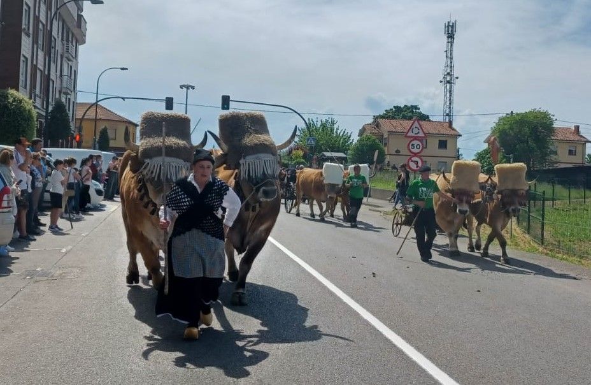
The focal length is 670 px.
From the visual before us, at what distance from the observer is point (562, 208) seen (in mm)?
22469

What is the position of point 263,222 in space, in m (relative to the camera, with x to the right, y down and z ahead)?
(-0.42, 0.39, 8.66)

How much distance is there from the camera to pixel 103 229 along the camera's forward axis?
55.1 feet

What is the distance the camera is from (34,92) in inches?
1718

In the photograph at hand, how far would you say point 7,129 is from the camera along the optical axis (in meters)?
27.2

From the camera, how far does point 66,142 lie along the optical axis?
185 ft

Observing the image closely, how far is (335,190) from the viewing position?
74.6 feet

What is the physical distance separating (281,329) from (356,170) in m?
14.9

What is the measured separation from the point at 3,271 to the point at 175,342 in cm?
510

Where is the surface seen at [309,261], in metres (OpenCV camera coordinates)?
(0.25, 1.24, 12.07)

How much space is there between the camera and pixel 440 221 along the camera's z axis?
572 inches

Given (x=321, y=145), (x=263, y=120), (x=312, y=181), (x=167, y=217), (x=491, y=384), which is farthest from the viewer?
(x=321, y=145)

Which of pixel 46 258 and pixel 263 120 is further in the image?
pixel 46 258

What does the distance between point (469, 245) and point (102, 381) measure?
11541 mm

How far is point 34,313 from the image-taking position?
7.40 metres

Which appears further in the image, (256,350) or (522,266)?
(522,266)

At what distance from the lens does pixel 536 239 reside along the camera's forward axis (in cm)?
1733

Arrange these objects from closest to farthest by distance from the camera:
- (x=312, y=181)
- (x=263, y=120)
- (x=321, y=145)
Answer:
(x=263, y=120) → (x=312, y=181) → (x=321, y=145)

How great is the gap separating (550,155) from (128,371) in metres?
68.3

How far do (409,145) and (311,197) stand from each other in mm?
4582

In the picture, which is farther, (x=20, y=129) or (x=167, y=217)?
(x=20, y=129)

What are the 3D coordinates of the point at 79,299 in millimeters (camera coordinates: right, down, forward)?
(-2644, 1312, 8156)

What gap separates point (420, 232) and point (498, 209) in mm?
2004
